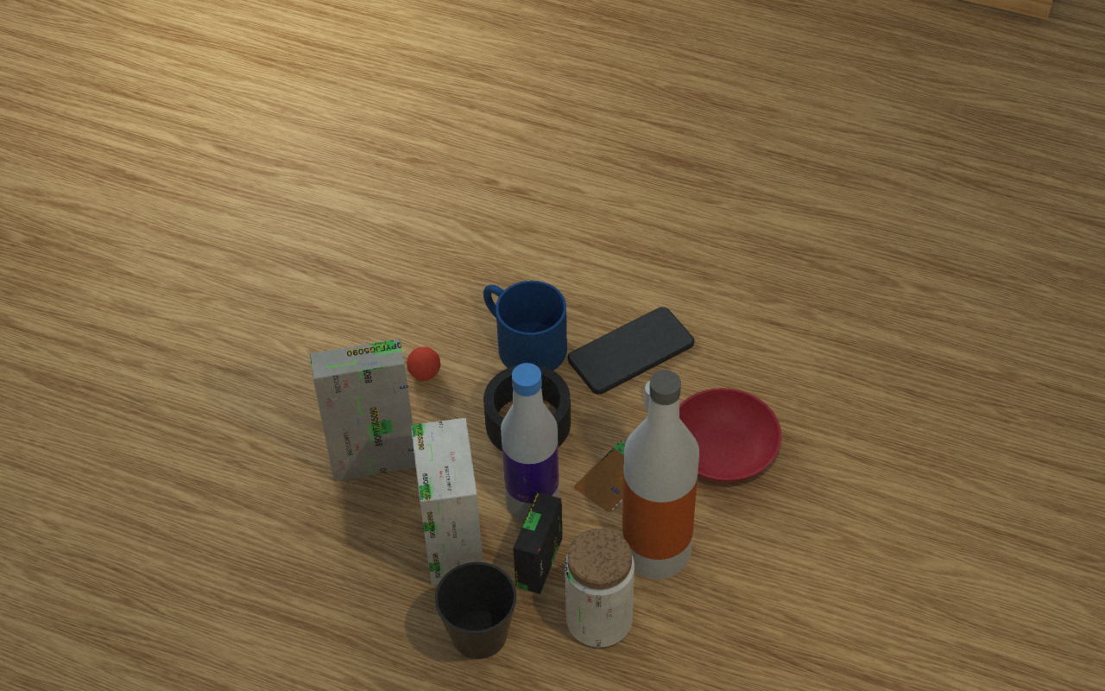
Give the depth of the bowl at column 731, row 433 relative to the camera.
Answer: The estimated depth of the bowl at column 731, row 433 from the camera is 6.6 feet.
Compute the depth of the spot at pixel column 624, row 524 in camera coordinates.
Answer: The spot at pixel column 624, row 524 sits 6.1 feet from the camera.
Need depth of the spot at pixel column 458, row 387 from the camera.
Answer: The estimated depth of the spot at pixel column 458, row 387 from the camera is 6.8 feet.
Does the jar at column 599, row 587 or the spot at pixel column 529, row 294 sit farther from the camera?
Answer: Between the spot at pixel column 529, row 294 and the jar at column 599, row 587, the one that lies farther from the camera is the spot at pixel column 529, row 294.
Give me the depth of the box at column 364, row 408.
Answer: By my estimate, the box at column 364, row 408 is 6.2 feet from the camera.
